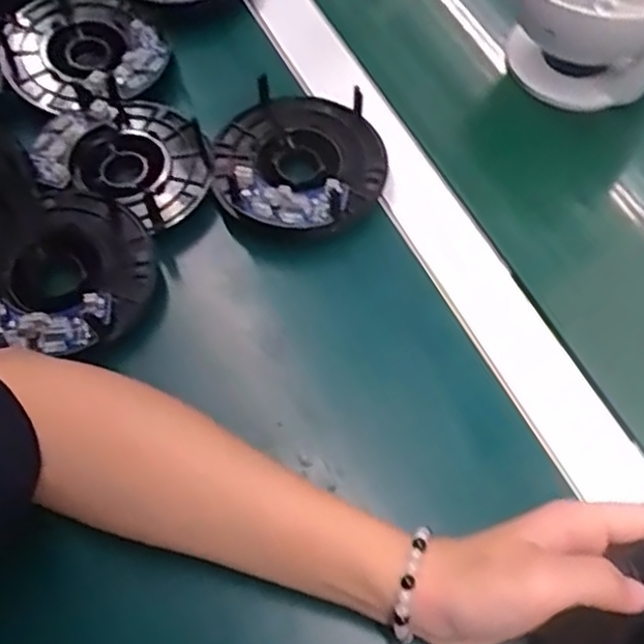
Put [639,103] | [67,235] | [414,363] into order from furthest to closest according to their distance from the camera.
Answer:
[639,103] > [67,235] > [414,363]

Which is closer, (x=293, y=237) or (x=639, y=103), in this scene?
(x=293, y=237)

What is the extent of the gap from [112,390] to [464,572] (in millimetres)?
167

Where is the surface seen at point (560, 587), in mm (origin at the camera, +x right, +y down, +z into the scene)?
(89, 99, 262)

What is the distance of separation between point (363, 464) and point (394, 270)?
11.0 centimetres

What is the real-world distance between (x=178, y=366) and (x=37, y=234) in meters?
0.110

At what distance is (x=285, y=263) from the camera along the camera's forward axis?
428mm

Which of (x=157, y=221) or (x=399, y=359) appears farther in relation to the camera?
(x=157, y=221)

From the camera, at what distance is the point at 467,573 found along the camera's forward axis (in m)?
0.273

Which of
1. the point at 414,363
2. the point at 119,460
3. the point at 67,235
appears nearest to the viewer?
the point at 119,460

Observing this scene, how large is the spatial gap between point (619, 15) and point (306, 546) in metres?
0.341

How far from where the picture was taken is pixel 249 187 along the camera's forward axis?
16.61 inches

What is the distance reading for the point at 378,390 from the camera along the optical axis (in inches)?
15.04

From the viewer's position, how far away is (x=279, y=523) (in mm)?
304

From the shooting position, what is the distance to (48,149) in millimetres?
444

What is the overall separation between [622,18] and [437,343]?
21.8 cm

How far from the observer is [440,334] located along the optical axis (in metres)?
0.386

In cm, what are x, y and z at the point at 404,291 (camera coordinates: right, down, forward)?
(4.5, -1.6, 39.8)

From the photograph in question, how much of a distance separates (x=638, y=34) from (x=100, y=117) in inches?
12.70

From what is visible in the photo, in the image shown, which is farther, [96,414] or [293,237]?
[293,237]

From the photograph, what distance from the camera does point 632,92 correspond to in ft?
1.551

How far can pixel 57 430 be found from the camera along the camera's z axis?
0.306m

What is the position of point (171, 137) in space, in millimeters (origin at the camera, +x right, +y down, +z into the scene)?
(-91, -112, 461)
